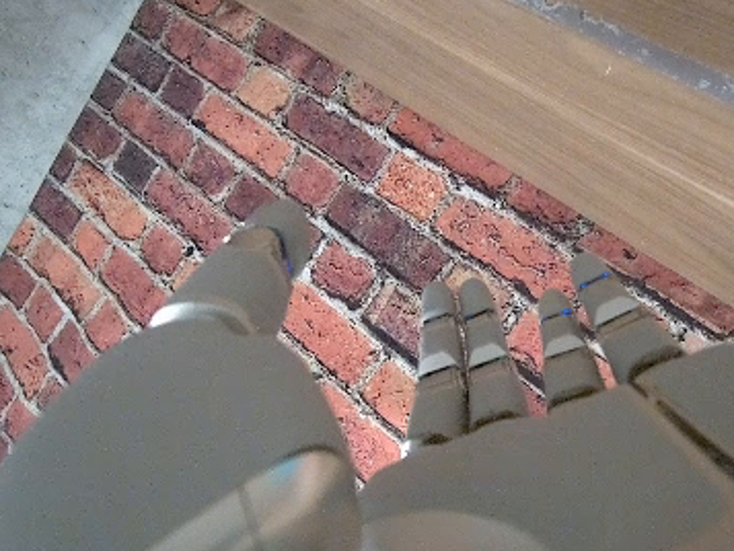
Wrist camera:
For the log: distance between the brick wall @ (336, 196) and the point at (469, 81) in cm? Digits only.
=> 25.7
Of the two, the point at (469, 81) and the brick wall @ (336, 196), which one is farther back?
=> brick wall @ (336, 196)
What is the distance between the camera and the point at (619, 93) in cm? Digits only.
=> 29.5
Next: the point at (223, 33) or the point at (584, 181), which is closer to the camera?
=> point at (584, 181)
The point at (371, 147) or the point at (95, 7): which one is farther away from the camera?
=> point at (95, 7)
